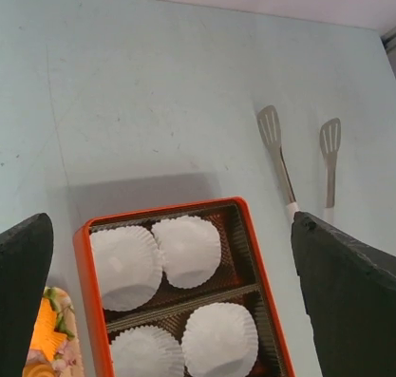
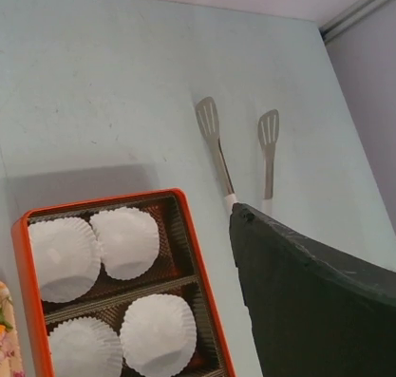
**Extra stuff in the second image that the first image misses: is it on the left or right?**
right

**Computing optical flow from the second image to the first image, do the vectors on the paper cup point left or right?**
right

